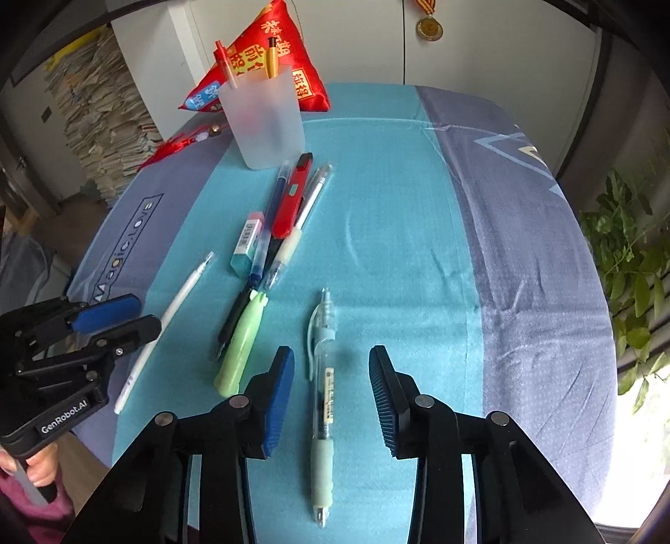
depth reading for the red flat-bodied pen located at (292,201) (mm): 187
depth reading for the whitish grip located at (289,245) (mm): 173
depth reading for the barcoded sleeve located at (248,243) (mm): 165
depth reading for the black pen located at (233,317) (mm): 152
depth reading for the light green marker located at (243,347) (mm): 139
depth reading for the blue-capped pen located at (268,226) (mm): 177
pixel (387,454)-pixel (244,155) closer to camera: pixel (387,454)
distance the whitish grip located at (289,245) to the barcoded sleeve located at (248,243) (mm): 28
